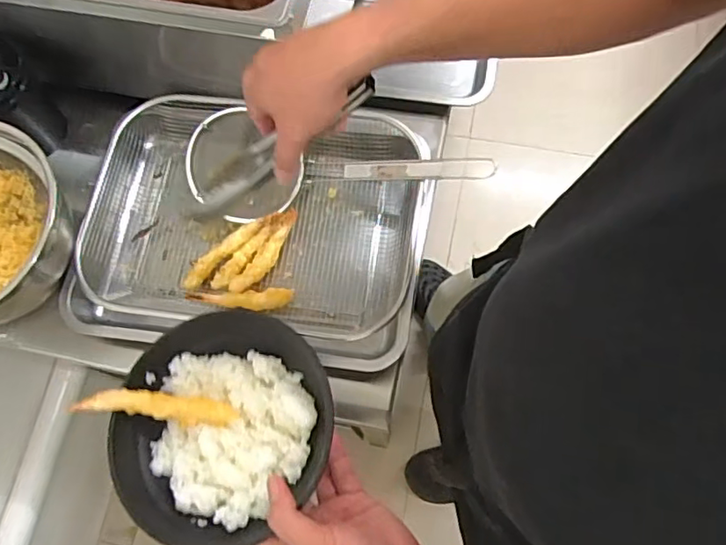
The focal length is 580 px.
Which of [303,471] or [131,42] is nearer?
[303,471]

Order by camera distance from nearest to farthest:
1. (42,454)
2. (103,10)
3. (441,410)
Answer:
(441,410) < (103,10) < (42,454)

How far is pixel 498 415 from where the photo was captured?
32.2 centimetres

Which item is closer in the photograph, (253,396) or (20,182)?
(253,396)

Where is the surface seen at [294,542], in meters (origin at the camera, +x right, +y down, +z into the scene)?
(-0.046, 0.184, 0.398)

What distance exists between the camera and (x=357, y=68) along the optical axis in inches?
15.55

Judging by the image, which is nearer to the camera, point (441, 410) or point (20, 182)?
point (441, 410)

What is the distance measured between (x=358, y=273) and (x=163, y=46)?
0.354 meters

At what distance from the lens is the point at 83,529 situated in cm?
126.3

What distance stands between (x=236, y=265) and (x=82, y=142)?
30.8cm

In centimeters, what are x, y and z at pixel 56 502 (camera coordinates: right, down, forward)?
(-64.2, 48.2, 122.6)

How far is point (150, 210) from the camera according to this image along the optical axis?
719 mm

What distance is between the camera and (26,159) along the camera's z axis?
0.646 m

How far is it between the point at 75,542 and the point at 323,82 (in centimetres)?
124.2

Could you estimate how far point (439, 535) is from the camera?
1.236 metres

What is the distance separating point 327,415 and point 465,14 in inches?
12.14

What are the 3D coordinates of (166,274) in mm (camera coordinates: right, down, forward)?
(-235, 3, 700)

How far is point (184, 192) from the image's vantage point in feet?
2.384

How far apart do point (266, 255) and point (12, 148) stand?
0.979 feet

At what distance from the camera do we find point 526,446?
11.67 inches

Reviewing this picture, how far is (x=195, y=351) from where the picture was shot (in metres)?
0.500

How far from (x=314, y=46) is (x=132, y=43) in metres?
0.412

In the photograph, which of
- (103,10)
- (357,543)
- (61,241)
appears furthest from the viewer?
(61,241)
